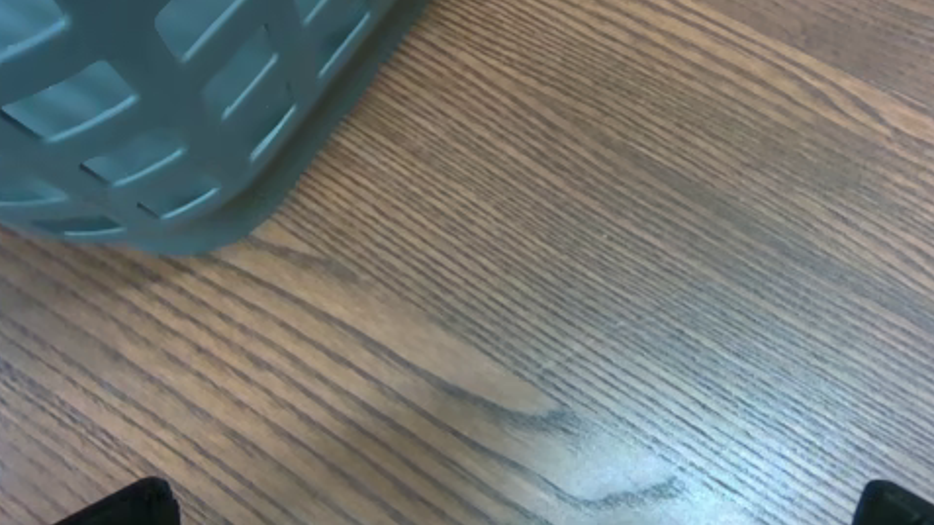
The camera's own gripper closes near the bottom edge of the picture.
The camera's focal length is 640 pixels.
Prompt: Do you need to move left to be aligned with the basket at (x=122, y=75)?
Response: yes

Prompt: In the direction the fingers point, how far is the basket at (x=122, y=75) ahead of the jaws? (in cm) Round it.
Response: 5 cm

